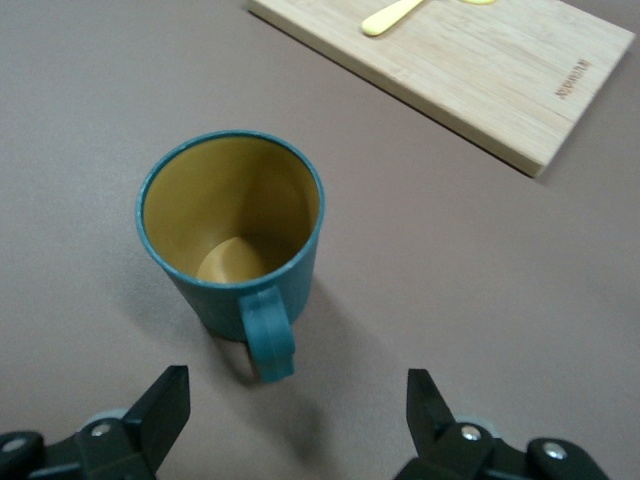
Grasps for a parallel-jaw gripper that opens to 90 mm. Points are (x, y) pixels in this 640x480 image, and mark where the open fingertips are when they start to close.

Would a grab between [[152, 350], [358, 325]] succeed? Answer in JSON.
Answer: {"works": false, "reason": "off_balance"}

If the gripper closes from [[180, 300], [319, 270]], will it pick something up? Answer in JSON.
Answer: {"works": true}

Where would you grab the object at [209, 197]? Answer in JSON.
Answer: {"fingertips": [[149, 273], [330, 224]]}

